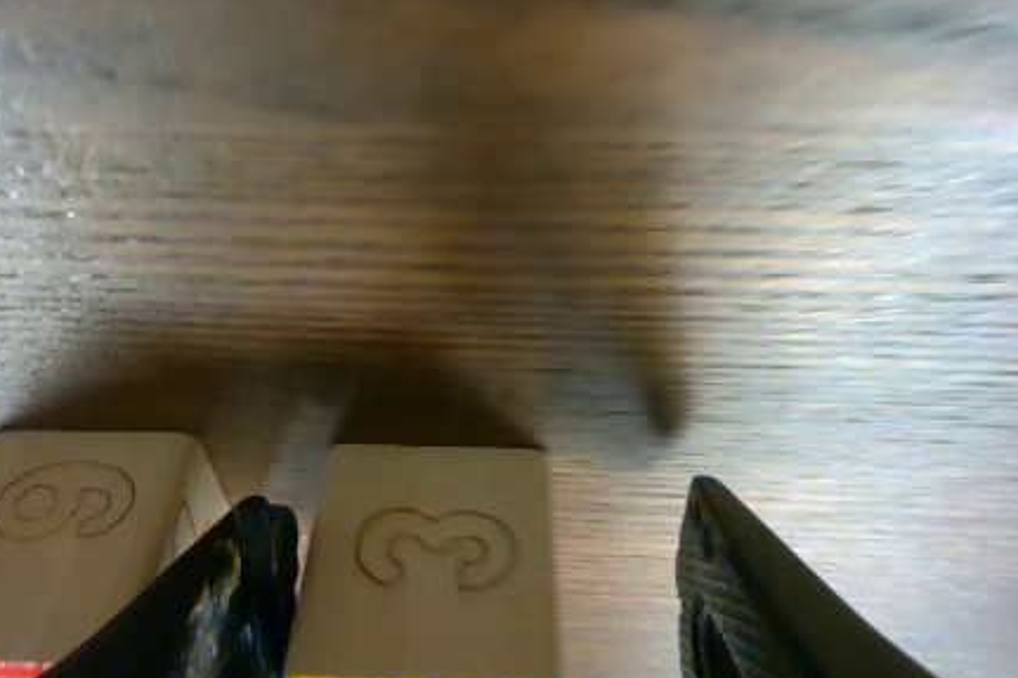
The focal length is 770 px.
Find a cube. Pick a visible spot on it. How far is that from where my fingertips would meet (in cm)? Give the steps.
Where the fingertips would meet: at (451, 538), depth ≈ 9.5 cm
Cube: at (423, 615), depth ≈ 8.3 cm
Ahead = object depth - fingertip depth = 8.3 - 9.5 = -1.2 cm
Right of the fingertips ≈ -0.3 cm
Down from the fingertips ≈ 0.4 cm
Total distance = √(ahead² + right² + down²) = √((-1.2)² + (-0.3)² + 0.4²) = 1.3 cm
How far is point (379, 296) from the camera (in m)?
0.08
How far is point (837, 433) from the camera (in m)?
0.10
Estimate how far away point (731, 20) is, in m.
0.06
